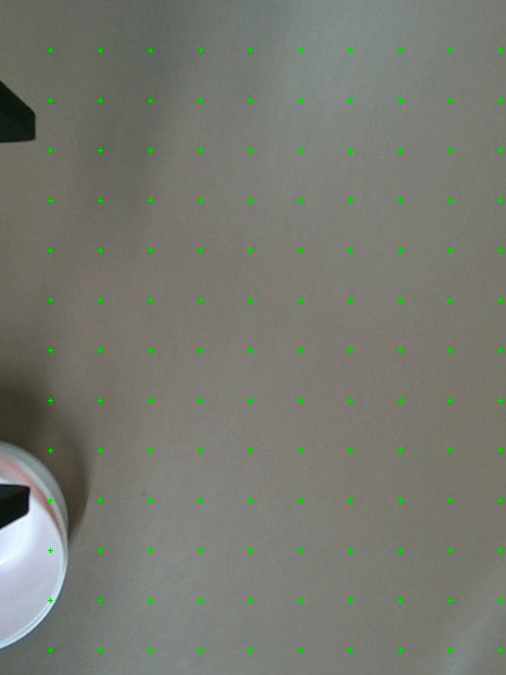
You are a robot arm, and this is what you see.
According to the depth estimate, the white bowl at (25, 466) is 0.309 metres from the camera.
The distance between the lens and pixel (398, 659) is 0.359 metres.
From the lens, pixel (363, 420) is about 0.352 metres away.
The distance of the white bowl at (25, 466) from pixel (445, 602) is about 0.266 metres.
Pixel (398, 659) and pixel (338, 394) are 0.171 metres apart.
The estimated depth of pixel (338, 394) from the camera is 0.350 metres.
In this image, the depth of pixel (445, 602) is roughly 0.360 metres.
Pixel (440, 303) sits 0.352 metres from the camera.
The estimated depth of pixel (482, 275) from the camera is 0.353 metres.
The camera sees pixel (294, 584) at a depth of 0.353 metres.
